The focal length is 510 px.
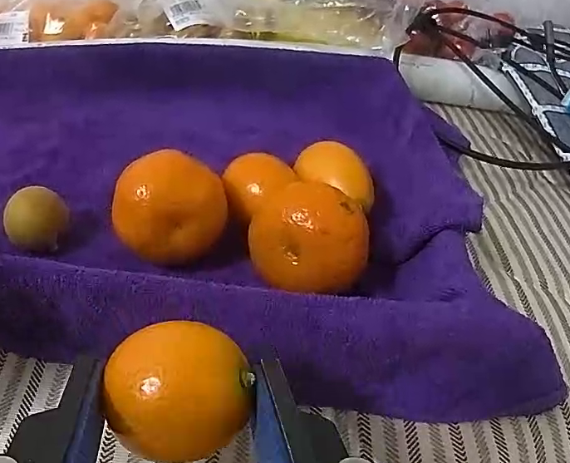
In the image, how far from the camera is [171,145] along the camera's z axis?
0.873 feet

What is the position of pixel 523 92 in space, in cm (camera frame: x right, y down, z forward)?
(16.2, -9.0, 30.8)

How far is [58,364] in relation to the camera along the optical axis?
0.161 m

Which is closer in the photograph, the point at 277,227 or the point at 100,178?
the point at 277,227

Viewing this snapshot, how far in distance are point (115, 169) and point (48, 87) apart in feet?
0.356

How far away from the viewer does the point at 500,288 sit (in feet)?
0.676

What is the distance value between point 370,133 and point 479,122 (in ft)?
0.356

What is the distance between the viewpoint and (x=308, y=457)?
8.1 centimetres

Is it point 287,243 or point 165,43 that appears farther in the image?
point 165,43

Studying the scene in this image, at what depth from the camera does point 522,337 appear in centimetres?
15.6

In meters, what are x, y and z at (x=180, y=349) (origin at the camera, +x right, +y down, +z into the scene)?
(-0.022, 0.025, 0.105)

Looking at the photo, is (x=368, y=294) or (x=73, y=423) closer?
(x=73, y=423)

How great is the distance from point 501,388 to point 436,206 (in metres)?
0.068

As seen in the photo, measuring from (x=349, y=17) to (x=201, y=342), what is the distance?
27.5cm

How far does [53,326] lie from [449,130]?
233 mm

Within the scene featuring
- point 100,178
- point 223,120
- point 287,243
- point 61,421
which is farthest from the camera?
point 223,120

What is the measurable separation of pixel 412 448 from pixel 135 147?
0.200 metres

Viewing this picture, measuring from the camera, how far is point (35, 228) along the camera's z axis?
186mm

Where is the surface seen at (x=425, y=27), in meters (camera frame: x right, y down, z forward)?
(0.104, -0.141, 0.333)

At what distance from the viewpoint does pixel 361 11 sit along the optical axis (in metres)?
0.316

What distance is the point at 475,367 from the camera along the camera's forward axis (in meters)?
0.149

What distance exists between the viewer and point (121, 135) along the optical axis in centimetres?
27.3

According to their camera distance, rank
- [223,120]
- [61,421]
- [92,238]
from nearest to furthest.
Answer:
[61,421] < [92,238] < [223,120]
